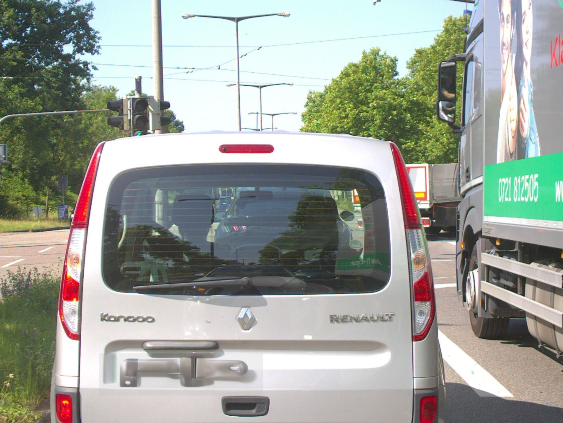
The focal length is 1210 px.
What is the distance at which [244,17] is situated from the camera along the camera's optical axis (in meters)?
59.3

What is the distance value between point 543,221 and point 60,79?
65922 millimetres

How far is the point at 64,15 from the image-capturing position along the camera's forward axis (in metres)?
72.8

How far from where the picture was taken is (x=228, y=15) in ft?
194

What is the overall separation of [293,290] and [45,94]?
6628 cm

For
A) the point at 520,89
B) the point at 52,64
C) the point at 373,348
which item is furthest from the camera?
the point at 52,64

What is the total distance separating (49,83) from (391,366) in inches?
2738

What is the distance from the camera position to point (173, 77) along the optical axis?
23462 mm

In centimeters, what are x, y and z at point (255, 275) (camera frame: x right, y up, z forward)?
(-11, -26, 504)

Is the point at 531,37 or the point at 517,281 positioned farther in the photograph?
the point at 517,281

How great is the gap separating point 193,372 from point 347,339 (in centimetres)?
66

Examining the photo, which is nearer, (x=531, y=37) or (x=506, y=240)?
(x=531, y=37)

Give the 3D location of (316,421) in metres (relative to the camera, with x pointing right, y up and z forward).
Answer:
(0.15, -0.85, 4.97)

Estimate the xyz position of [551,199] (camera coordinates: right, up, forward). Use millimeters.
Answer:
(2016, 87, 9013)

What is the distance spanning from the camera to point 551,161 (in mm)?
9043

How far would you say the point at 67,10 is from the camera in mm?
72684

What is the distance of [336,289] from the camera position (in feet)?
16.5

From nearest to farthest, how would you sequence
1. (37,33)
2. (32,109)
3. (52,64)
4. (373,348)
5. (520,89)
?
1. (373,348)
2. (520,89)
3. (32,109)
4. (37,33)
5. (52,64)

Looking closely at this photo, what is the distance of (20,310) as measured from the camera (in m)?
12.4

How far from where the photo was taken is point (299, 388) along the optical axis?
496 cm

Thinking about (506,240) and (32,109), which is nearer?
(506,240)

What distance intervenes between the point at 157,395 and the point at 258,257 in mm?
720

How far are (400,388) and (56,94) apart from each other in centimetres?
6623
